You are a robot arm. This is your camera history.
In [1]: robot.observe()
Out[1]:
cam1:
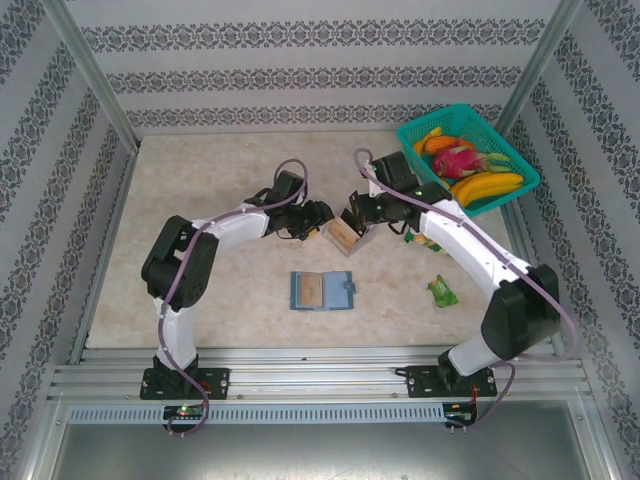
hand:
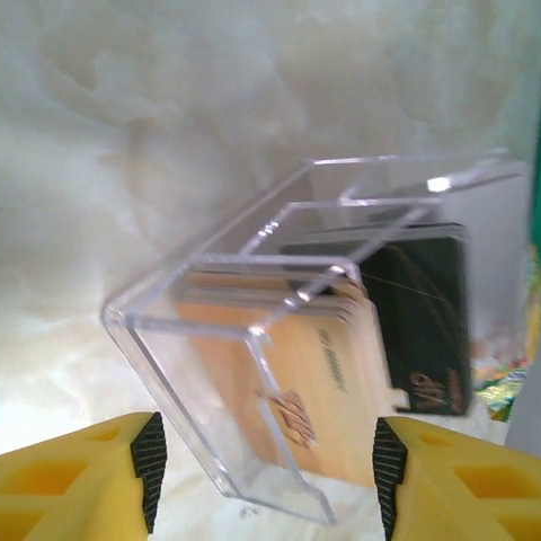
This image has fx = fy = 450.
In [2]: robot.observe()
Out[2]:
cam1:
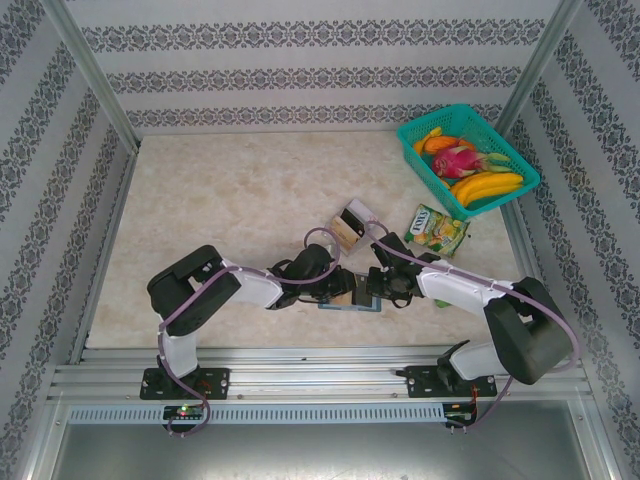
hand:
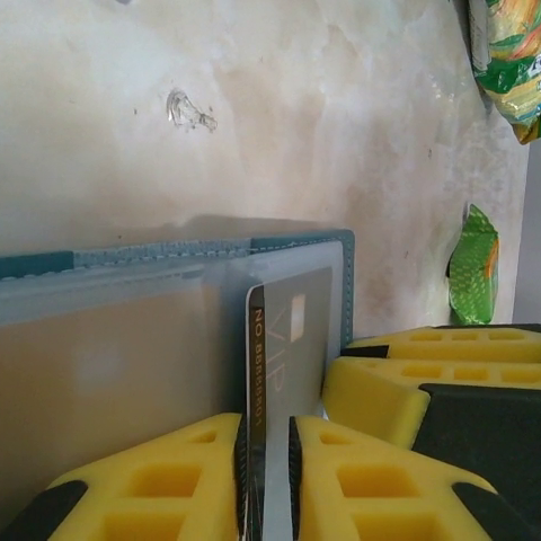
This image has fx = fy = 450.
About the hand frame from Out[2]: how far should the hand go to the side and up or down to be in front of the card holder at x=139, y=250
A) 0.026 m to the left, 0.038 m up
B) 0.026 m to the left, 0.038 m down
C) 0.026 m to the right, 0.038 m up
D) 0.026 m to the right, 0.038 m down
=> A
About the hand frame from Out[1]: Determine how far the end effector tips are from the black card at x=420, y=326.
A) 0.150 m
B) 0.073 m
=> B
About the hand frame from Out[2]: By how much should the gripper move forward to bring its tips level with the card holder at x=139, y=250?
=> 0.011 m.
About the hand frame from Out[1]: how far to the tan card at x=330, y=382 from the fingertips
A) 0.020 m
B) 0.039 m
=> B
